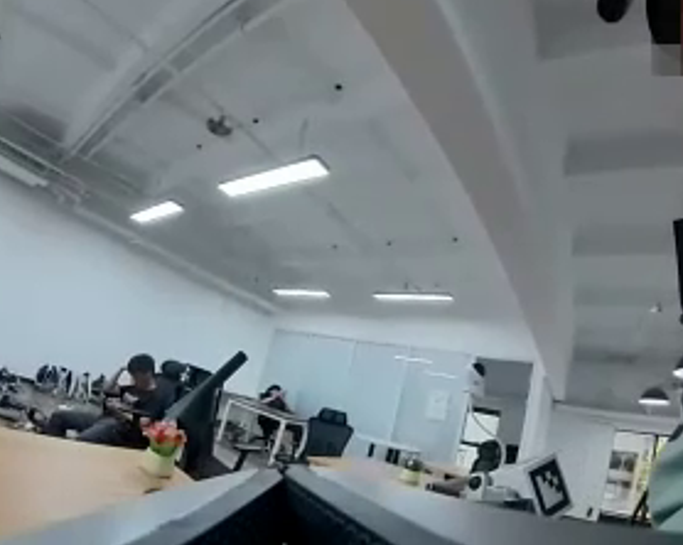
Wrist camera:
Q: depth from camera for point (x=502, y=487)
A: 0.35 m
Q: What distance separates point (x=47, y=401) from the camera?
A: 3.89 m
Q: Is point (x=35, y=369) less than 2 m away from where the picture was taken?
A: no
